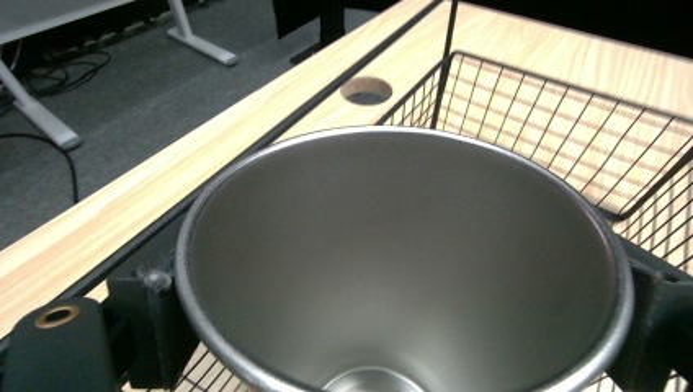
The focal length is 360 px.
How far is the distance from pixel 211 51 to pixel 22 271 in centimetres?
161.6

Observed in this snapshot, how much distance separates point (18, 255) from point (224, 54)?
5.100ft

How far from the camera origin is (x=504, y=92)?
341mm

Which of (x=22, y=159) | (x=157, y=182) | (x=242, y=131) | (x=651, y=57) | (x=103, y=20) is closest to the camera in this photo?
(x=157, y=182)

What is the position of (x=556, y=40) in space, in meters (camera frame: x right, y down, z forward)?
(0.241, -0.180, 0.405)

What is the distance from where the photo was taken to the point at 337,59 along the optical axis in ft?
1.270

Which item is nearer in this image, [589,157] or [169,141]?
[589,157]

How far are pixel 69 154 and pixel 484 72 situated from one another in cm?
141.9

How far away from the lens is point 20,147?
1.264 meters

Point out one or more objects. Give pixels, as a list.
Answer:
- steel cup [404, 262]

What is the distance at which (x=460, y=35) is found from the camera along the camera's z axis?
41.6cm

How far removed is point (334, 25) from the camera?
1212 mm

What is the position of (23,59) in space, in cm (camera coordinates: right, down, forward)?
(-144.6, -61.2, 157.9)

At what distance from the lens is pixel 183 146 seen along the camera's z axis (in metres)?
0.302

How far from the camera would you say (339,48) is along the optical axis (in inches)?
15.91

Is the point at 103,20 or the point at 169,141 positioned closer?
the point at 169,141

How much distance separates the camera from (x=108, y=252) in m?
0.234

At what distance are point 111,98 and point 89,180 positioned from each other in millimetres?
483
